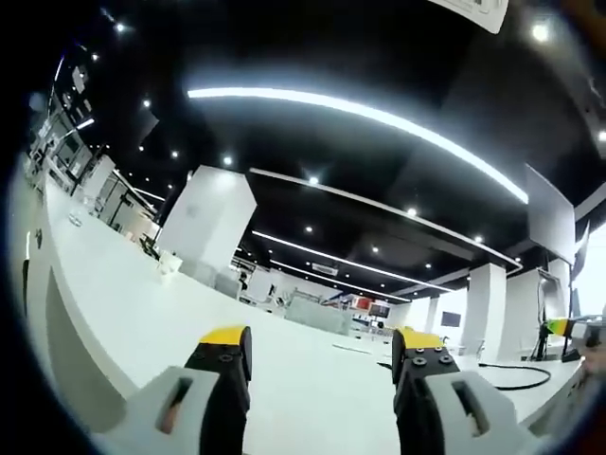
**Question:** I need the actual distance from point (295, 354) to point (337, 191), not the on-screen one.
[1] 2.91 m
[2] 1.46 m
**Answer:** [1]

**Question:** Tell me how far it is between point (235, 164) and point (239, 143).
[1] 0.07 m
[2] 0.47 m
[3] 0.24 m
[4] 0.13 m
**Answer:** [2]

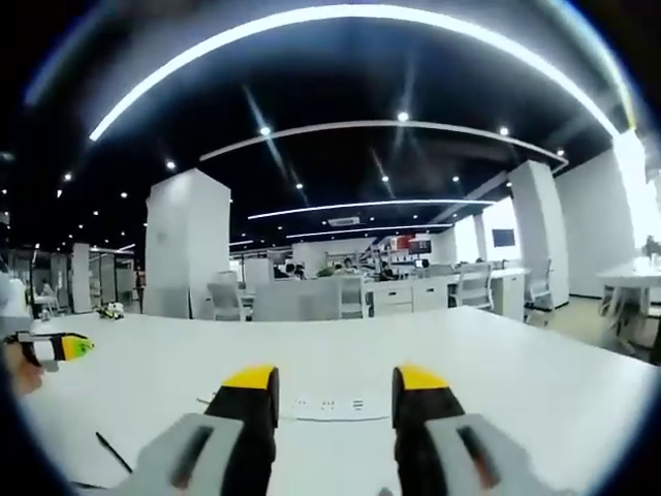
**Question:** I need the actual distance from point (455, 109) to point (181, 278), not the on-screen one.
[1] 4.23 m
[2] 1.83 m
[3] 2.78 m
**Answer:** [1]

**Question:** Tell me how far it is between point (310, 257) and point (460, 218).
[1] 6.74 m
[2] 3.99 m
**Answer:** [2]

